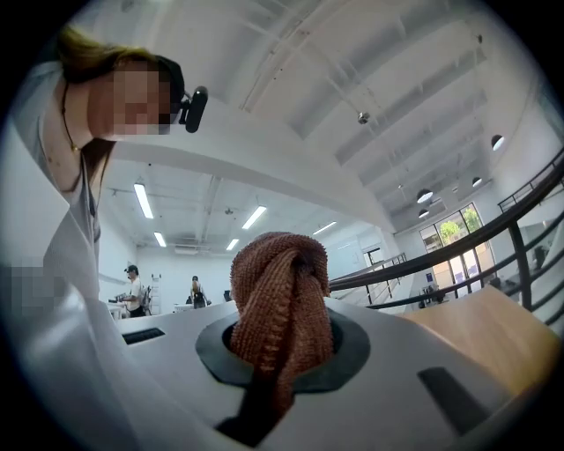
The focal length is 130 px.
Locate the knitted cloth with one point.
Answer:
(282, 300)

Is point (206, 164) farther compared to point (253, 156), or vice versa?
point (253, 156)

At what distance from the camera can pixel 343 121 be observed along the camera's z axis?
2270 mm

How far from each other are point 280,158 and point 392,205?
21.364 feet

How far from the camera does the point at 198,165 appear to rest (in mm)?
1090

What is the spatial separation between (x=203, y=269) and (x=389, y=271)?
7037 millimetres

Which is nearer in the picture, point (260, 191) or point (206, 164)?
point (206, 164)

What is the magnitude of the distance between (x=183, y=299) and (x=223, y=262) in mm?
2550

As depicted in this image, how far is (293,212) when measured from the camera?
5.22 meters

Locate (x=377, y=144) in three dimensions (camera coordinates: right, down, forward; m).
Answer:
(2.439, -2.157, 2.780)

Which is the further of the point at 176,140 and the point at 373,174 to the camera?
the point at 373,174

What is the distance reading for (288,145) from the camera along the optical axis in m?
1.98

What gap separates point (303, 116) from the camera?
2.10 m

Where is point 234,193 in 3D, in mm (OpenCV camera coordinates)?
(-1439, -953, 3632)

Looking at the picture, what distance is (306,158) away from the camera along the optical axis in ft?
7.14

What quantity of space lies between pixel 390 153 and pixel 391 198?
2.65m

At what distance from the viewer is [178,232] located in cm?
464.7

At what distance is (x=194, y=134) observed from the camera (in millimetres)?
1022
